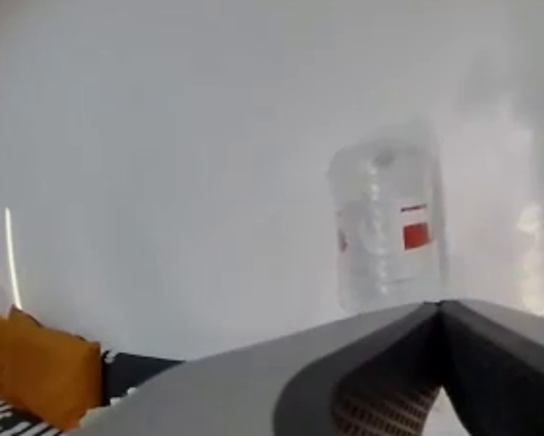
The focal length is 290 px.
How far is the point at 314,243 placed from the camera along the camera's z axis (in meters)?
0.94

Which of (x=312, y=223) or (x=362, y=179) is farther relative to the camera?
(x=312, y=223)

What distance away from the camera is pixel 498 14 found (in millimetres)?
694

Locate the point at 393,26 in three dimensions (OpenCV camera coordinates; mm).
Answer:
(369, -673, 824)

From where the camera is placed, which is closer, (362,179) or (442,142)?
(362,179)

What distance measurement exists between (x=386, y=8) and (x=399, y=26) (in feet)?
0.29

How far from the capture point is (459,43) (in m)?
0.76

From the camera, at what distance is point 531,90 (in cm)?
68.3

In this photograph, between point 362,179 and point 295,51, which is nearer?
point 362,179

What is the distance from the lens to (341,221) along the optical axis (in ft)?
2.24

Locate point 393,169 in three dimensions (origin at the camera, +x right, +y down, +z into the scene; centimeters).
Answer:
(26.9, -10.7, 62.2)

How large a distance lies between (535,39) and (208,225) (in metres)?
1.40

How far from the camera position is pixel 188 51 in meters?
1.04

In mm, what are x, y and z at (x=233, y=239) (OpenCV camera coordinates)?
(-123, 67, 1017)

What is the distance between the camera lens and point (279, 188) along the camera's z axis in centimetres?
96.5

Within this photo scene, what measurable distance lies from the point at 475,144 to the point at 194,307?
109.1 centimetres

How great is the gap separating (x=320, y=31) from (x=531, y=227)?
1033 millimetres

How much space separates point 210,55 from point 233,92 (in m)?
0.18

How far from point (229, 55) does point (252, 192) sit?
0.49 m

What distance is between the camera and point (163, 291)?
1097 millimetres

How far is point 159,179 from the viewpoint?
1082mm
